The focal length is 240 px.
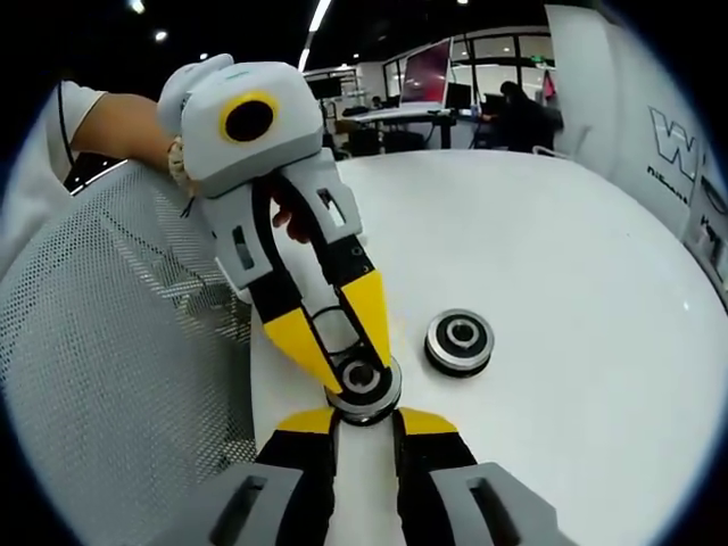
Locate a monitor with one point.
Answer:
(424, 71)

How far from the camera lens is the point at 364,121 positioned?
0.49 metres

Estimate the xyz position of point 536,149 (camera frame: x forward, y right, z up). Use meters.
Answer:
(1.144, 1.170, 0.965)

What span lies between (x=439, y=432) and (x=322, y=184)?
0.14 metres

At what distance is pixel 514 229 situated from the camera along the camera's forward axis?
9.53 inches

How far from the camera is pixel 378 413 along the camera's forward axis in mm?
110

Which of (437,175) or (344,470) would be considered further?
(437,175)

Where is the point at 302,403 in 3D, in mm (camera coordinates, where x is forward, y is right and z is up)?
(129, -39, -69)

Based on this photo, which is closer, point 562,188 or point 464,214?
point 464,214

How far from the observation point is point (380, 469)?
9.9cm

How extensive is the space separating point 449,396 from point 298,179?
15.2 cm

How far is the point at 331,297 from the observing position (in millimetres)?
190

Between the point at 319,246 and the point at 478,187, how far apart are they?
0.33m

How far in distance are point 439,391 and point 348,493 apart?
3.04 inches

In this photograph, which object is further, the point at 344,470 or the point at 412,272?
the point at 412,272

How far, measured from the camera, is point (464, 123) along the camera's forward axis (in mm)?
1469

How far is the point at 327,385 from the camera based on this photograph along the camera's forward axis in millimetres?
111

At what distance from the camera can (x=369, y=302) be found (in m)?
0.12
